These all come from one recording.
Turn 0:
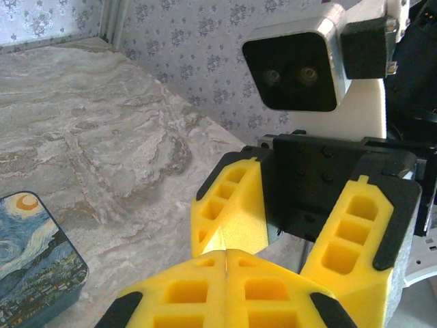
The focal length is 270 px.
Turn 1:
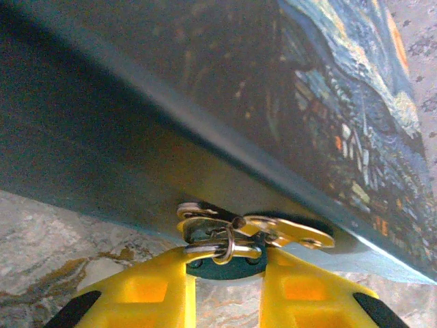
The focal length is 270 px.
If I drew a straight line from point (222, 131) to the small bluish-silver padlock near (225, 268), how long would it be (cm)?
About 5.3 centimeters.
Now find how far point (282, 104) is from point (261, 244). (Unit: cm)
It's about 4.6 centimeters.
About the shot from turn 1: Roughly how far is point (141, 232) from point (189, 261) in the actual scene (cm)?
approx 3.3 centimeters
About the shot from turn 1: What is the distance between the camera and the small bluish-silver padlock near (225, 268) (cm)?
Close to 8.0 centimeters.
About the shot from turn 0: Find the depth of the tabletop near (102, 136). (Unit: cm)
The tabletop near (102, 136) sits about 49.6 centimeters away.
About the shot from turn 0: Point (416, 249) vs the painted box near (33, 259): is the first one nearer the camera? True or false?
False.
